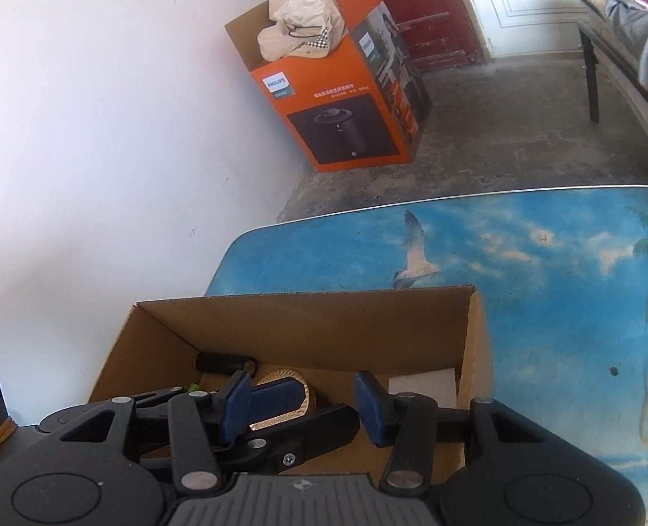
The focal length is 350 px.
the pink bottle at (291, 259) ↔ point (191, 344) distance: not visible
the sky-printed worktop at (541, 266) depth estimate: 25.5 cm
